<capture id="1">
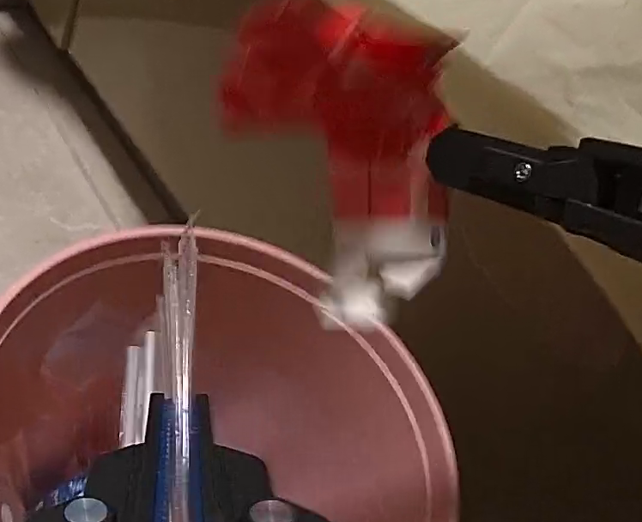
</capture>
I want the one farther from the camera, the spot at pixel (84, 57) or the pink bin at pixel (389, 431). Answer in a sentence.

Of the spot at pixel (84, 57) and the pink bin at pixel (389, 431), the camera is farther from the spot at pixel (84, 57).

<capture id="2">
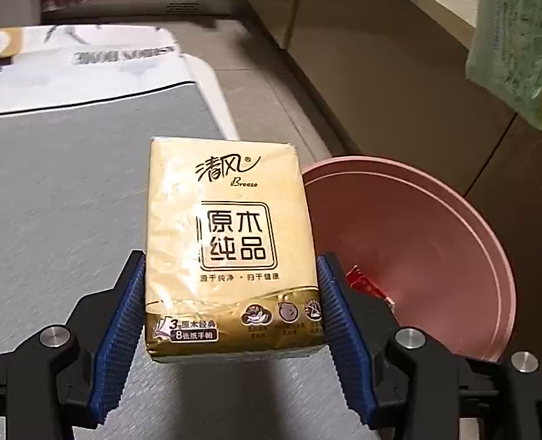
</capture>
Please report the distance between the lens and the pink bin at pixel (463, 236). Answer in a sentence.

The camera is separated from the pink bin at pixel (463, 236) by 0.404 meters.

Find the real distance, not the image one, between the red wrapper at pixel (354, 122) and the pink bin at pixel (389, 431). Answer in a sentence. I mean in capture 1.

In the real scene, the red wrapper at pixel (354, 122) and the pink bin at pixel (389, 431) are separated by 0.201 meters, point to point.

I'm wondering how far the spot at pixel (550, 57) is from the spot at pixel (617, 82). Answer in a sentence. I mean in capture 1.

The real-world distance between the spot at pixel (617, 82) and the spot at pixel (550, 57) is approximately 0.036 meters.

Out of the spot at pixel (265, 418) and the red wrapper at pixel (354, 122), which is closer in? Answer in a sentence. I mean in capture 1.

Depth-wise, of the spot at pixel (265, 418) and the red wrapper at pixel (354, 122), the nearer is the red wrapper at pixel (354, 122).

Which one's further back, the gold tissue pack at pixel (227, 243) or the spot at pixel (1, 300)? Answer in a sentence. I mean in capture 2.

Between the gold tissue pack at pixel (227, 243) and the spot at pixel (1, 300), the one lying at greater depth is the spot at pixel (1, 300).

